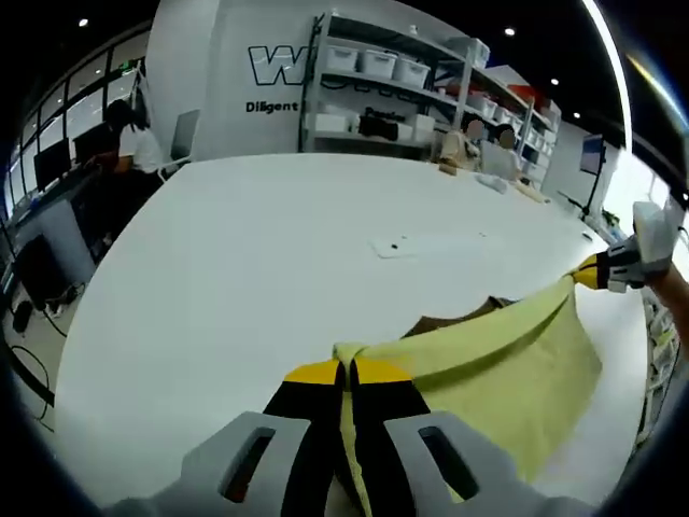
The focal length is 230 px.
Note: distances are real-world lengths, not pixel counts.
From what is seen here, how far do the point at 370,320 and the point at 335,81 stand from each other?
8.095ft

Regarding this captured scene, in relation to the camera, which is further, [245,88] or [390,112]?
[390,112]

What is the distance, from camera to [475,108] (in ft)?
6.665

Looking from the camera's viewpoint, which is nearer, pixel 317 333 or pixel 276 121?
pixel 317 333

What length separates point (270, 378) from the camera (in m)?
0.187

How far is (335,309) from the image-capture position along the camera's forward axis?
267 mm

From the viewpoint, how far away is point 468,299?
1.005 feet

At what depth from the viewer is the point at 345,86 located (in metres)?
1.957

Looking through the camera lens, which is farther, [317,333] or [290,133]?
[290,133]

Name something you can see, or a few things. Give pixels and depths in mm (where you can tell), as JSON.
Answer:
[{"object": "yellow garment", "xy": [495, 351]}, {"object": "desk", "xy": [226, 248], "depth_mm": 326}, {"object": "white tabletop", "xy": [248, 259], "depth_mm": 315}, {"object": "brown panel", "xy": [452, 320]}]

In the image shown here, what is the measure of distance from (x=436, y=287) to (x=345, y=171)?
508mm

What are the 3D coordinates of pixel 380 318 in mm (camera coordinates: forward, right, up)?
(265, 37, -71)

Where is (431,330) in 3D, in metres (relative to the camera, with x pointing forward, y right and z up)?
(0.252, 0.097, -0.085)

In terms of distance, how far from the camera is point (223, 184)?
0.526 metres

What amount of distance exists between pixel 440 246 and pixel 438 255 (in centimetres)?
3.5

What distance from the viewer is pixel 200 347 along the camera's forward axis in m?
0.194

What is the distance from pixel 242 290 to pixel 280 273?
58 millimetres

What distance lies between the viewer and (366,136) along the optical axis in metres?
1.810
